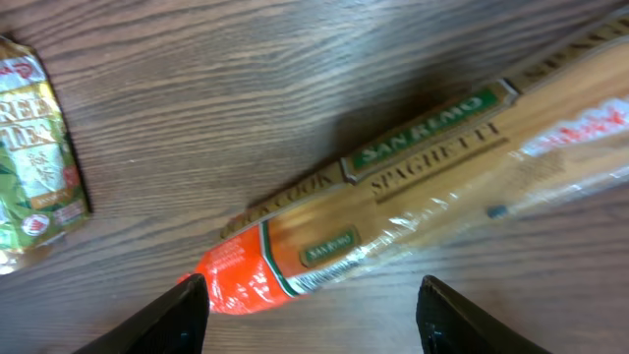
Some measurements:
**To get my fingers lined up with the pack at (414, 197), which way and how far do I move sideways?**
0.042 m right

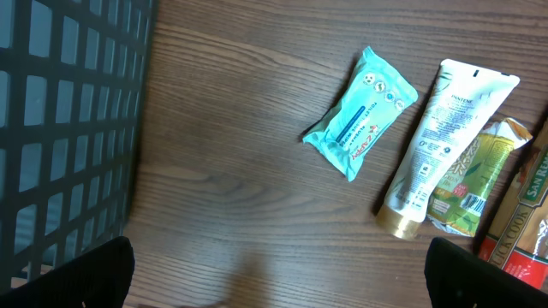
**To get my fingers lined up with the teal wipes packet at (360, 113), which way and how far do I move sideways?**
0.094 m right

